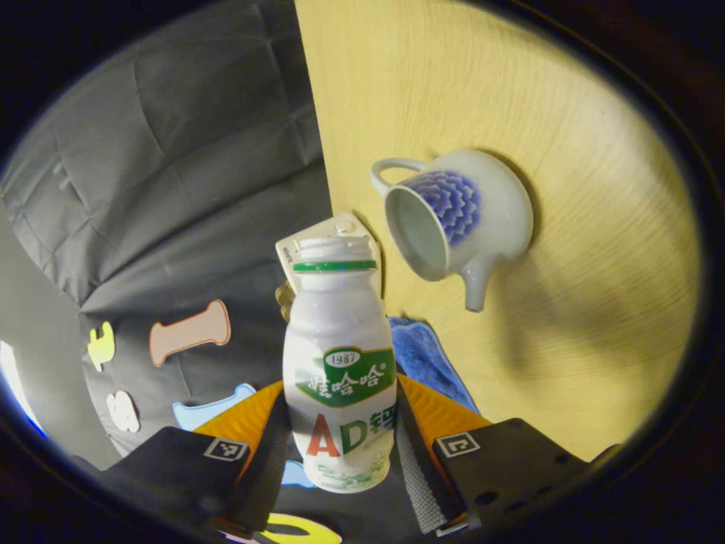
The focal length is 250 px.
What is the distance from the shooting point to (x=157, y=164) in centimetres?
40.3

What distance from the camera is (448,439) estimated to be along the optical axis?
62 mm

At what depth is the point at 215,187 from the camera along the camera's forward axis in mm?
453

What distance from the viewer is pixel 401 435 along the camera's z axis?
0.279 ft

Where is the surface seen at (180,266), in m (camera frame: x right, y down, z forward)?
(-0.459, -0.020, 0.495)

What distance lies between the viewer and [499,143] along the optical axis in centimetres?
11.7

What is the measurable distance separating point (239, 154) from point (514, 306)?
604 millimetres

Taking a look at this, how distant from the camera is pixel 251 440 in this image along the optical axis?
0.207 ft

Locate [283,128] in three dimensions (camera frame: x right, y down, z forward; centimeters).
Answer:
(-17.6, -38.8, 46.4)

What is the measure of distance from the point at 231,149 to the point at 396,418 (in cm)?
62.5

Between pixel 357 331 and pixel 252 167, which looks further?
pixel 252 167

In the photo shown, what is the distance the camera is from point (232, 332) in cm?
58.8

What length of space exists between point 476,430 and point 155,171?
2.494ft

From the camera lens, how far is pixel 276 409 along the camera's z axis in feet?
0.303

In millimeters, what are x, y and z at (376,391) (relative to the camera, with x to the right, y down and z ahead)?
(7, 59, 94)

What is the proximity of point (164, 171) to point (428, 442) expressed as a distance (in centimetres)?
72.3

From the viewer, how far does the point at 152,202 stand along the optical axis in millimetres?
420

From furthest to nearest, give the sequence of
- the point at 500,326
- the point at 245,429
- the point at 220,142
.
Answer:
the point at 220,142 → the point at 500,326 → the point at 245,429

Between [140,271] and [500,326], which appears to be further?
[140,271]

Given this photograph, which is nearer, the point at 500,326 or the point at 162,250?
the point at 500,326

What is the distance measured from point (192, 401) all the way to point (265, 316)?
0.393m

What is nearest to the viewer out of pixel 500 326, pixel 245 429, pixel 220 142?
pixel 245 429

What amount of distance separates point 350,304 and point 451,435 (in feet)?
0.239
